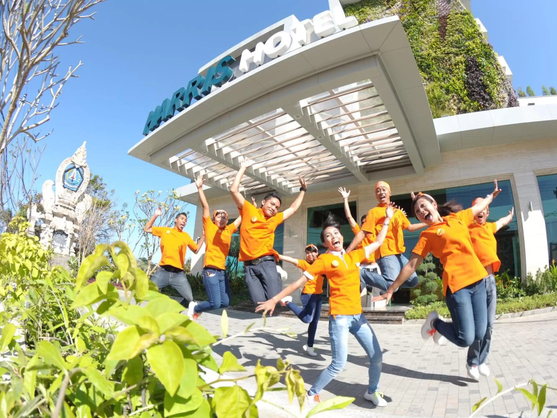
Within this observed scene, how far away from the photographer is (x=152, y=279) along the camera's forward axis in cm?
687

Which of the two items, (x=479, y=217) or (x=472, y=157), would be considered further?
(x=472, y=157)

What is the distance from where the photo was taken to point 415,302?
10587mm

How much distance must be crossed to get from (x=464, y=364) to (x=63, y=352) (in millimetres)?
4629

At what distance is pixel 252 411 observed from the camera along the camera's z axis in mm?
597

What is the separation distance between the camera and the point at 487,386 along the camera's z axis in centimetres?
341

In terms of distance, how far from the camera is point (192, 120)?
10.0 m

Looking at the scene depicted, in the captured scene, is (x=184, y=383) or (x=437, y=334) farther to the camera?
(x=437, y=334)

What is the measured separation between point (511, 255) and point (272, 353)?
9450 mm

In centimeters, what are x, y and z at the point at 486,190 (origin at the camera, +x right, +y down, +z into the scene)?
(706, -63, 1110)

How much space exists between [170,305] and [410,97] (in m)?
8.82

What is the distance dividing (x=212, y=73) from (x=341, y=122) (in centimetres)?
409

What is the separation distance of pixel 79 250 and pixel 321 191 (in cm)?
1150

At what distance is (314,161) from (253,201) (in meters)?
6.27

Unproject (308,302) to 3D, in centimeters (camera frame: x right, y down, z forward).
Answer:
(48, 147, 526)

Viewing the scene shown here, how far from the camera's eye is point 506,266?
419 inches

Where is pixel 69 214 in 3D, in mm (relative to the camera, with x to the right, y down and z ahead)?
(-12827, 366, 21014)

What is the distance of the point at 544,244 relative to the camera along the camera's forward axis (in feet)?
33.2

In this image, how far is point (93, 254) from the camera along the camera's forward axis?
598mm

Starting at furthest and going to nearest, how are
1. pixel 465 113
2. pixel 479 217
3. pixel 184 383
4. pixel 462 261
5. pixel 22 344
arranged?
pixel 465 113
pixel 479 217
pixel 462 261
pixel 22 344
pixel 184 383

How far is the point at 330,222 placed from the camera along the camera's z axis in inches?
159

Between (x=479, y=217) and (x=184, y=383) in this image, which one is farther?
(x=479, y=217)

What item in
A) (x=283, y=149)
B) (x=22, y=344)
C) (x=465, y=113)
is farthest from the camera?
(x=465, y=113)
